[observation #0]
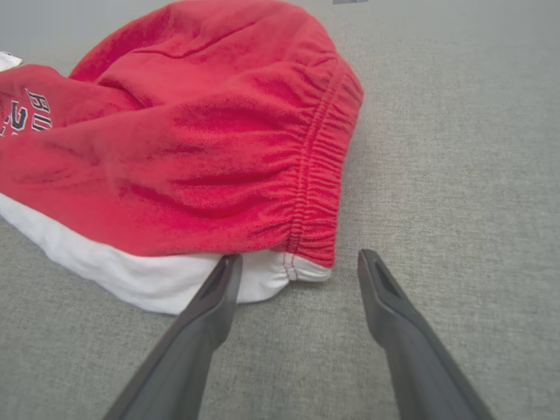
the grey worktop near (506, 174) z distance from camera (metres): 0.13
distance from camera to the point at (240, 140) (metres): 0.09
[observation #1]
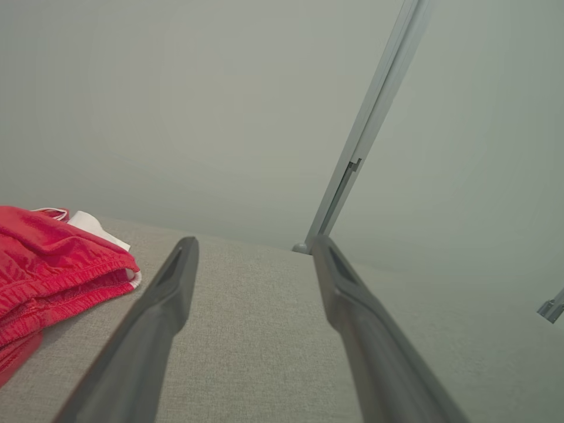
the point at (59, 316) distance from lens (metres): 0.21
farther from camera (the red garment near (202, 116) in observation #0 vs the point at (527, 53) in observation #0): point at (527, 53) in observation #0
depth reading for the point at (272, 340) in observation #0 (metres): 0.11
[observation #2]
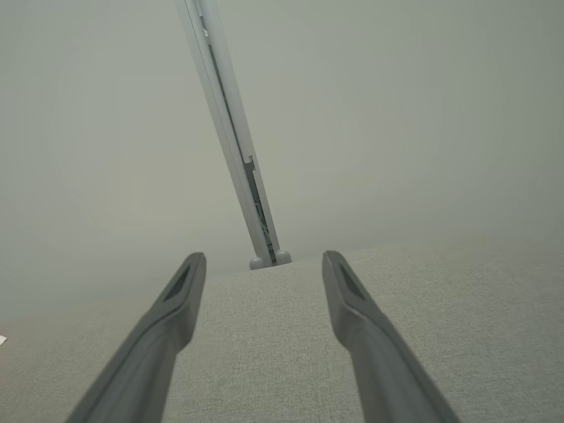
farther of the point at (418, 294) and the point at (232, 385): point at (418, 294)
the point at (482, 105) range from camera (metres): 0.65
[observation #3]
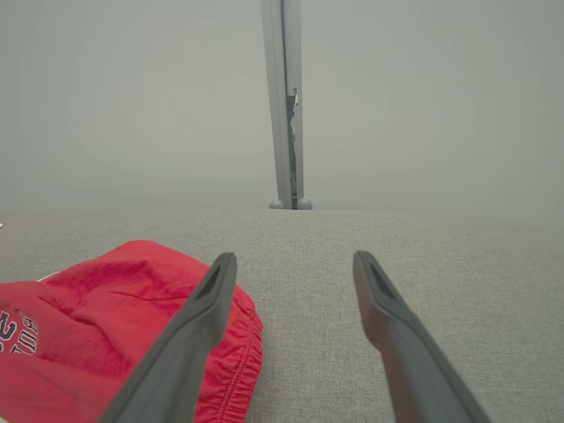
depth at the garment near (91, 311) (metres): 0.21
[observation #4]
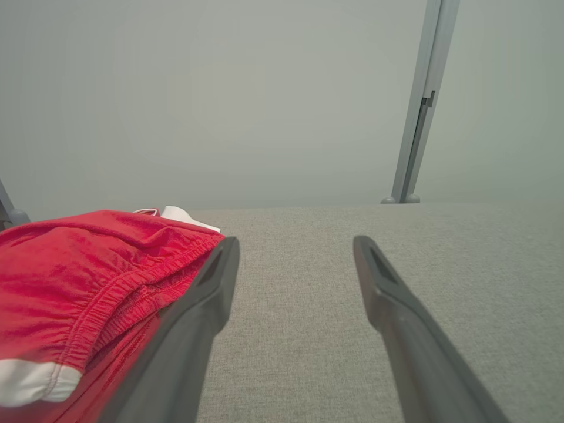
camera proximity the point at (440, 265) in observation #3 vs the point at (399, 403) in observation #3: point at (399, 403) in observation #3
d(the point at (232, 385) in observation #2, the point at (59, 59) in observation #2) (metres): 0.74
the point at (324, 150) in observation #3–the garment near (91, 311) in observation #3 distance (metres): 0.59
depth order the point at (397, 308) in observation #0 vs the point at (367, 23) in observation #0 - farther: point at (367, 23) in observation #0
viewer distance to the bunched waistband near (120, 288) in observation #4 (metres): 0.22
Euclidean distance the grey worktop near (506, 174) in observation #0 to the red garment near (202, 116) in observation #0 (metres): 0.13
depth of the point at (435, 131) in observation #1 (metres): 0.75
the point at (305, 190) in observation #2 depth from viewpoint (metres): 0.72
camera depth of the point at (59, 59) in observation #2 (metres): 0.60
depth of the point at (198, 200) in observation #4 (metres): 0.76
